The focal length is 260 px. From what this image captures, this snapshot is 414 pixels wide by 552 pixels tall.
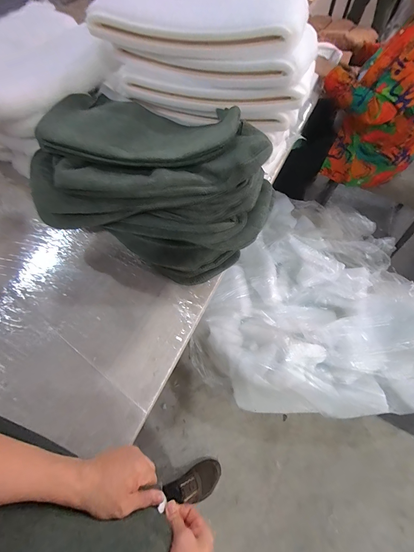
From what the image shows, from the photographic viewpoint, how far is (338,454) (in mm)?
1055

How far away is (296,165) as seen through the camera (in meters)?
1.510

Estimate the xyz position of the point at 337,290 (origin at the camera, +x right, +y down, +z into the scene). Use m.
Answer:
(0.563, 0.055, 1.139)

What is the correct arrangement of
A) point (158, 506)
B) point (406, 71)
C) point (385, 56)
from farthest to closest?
point (385, 56) → point (406, 71) → point (158, 506)

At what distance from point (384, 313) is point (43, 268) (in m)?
1.163

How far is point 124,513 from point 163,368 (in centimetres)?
21.8

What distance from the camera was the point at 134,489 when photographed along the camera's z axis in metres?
0.419

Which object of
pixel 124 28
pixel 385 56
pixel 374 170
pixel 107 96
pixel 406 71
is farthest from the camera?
pixel 374 170

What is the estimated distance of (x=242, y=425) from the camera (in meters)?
1.171

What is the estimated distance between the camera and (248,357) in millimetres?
977

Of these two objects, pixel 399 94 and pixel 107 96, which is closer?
pixel 107 96

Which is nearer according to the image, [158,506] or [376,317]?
[158,506]

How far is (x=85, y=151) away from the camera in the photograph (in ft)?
1.678

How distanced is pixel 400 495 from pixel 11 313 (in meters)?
1.450

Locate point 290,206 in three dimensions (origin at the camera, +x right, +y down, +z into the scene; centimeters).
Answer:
(47.0, -39.8, 143.8)

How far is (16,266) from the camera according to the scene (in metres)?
0.658

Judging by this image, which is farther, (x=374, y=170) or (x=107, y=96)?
(x=374, y=170)

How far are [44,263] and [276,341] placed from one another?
2.558 feet

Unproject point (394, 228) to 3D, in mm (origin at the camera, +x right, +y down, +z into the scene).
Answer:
(1103, -288, 1522)

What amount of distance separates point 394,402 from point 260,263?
0.702m

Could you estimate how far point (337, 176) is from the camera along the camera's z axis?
3.942ft

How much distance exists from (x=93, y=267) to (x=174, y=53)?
1.743ft

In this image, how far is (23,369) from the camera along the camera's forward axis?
21.62 inches
